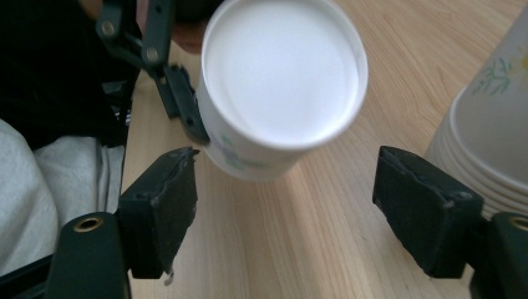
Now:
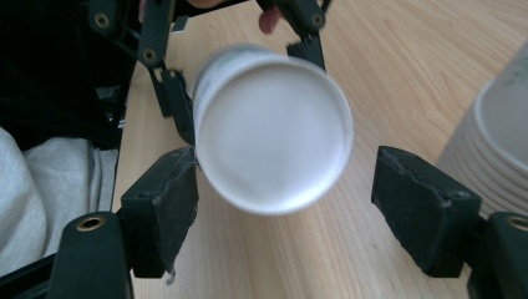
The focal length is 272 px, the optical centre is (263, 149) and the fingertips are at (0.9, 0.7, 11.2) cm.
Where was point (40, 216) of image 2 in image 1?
[51, 211]
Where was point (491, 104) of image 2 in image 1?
[462, 110]
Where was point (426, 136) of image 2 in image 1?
[419, 133]
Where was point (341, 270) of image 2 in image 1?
[332, 261]
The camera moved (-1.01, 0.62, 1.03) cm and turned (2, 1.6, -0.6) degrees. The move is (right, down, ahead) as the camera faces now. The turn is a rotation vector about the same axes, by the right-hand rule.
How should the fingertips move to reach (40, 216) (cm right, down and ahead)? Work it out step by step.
Same point in image 1: (51, 211)
Lens distortion: small
Corrected for the turn = (51, 211) rotated by (-2, -1.6, 0.6) degrees = (36, 220)
Parallax in x = 36 - 40 = -4 px, too small to triangulate
Depth by eye ~ 21.0 cm
Right of the camera ~ -17.4 cm
Down from the camera ~ 5.2 cm
Offset = (right, down, depth) - fingertips = (-17.4, 5.2, 21.0) - (0.9, 0.7, 11.2) = (-18.3, 4.5, 9.8) cm
Would closing now pinch that exact spot? no
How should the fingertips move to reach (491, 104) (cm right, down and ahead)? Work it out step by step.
Same point in image 1: (462, 110)
Lens distortion: small
Corrected for the turn = (462, 110) rotated by (-2, -1.6, 0.6) degrees = (450, 122)
Parallax in x = 450 - 491 = -41 px
Pixels from centre = 450 - 263 = 187 px
Depth = (focal length * move right - pixels from centre * move ahead) / parallax = (272 * (-1.01) - 187 * 1.03) / (-41) = (-274.72 - 192.61) / (-41) = -467.33 / (-41) = 11.4 cm
Right of the camera = (x - centre x) * depth / focal length = (491 - 263) * 11.4 / 272 = 9.6 cm
Down from the camera = (y - centre y) * depth / focal length = (104 - 149) * 11.4 / 272 = -1.9 cm
Offset = (right, down, depth) - fingertips = (9.6, -1.9, 11.4) - (0.9, 0.7, 11.2) = (8.7, -2.6, 0.2) cm
Would closing now pinch that exact spot? no
